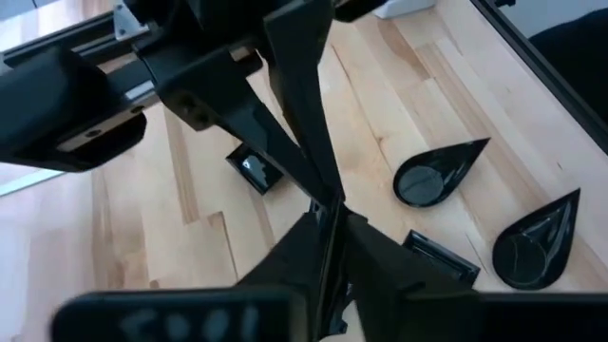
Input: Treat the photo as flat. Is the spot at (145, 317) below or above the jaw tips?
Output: below
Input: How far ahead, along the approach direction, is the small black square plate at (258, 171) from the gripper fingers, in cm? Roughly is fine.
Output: 21 centimetres
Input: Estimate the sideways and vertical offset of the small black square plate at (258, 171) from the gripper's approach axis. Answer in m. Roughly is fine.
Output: left 0.06 metres, down 0.05 metres
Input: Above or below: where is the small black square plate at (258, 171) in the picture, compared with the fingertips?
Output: above
